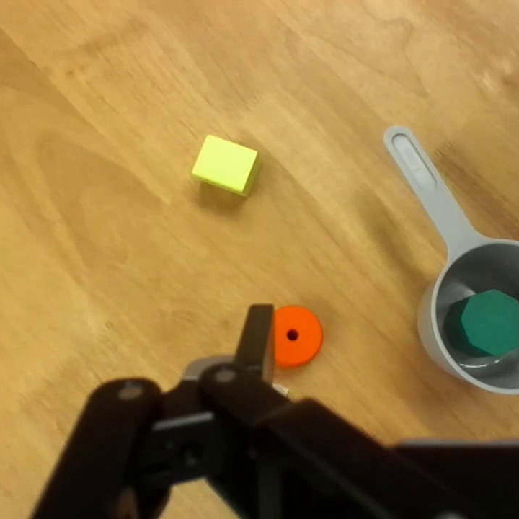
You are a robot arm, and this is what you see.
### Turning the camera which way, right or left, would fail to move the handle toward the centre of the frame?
Left

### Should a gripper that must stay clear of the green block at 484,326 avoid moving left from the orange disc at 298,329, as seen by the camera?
No

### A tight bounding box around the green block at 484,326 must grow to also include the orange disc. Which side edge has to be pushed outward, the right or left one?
Left

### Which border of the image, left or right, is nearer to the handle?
Right

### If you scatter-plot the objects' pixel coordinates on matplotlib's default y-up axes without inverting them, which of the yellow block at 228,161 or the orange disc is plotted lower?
The yellow block

